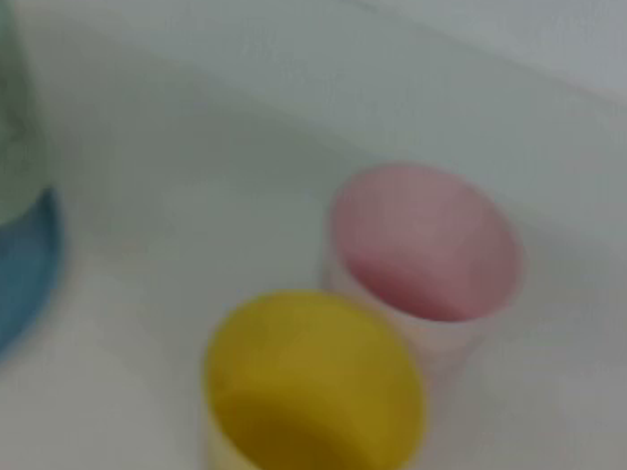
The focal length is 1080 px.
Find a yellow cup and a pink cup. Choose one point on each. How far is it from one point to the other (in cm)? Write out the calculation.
Yellow cup: at (316, 397), depth ≈ 41.6 cm
Pink cup: at (423, 250), depth ≈ 45.7 cm
Gap in the image plane ≈ 7.1 cm
Depth gap = 45.7 − 41.6 = 4.1 cm
Straight-line distance = √(gap in the image plane² + depth gap²) = √(7.1² + 4.1²) = 8.2 cm
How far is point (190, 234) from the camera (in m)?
0.498
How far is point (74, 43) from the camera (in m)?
0.563
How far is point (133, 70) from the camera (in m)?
0.559
